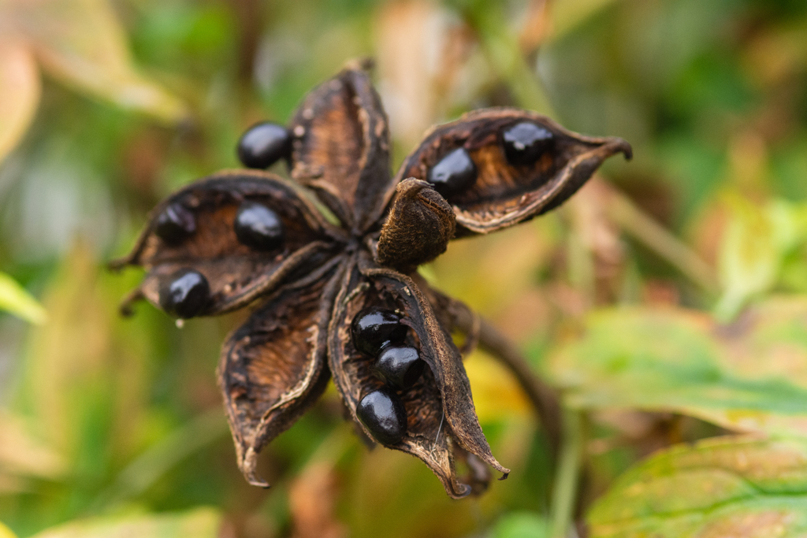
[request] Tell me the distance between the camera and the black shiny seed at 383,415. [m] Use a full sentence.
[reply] The camera's distance to the black shiny seed at 383,415 comes out to 0.160 metres.
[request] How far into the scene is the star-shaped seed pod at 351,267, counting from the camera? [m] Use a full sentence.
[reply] The range from the camera to the star-shaped seed pod at 351,267 is 0.187 metres.
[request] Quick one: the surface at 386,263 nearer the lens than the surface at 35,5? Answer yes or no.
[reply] Yes.
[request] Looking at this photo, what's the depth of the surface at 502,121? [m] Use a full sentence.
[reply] Along the camera's viewing axis, the surface at 502,121 is 0.188 metres out.
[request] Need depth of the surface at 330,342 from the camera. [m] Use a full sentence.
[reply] In this image, the depth of the surface at 330,342 is roughly 0.177 metres.
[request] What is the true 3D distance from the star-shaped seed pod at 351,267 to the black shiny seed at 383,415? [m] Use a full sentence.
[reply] distance from the star-shaped seed pod at 351,267 to the black shiny seed at 383,415 is roughly 0.035 metres
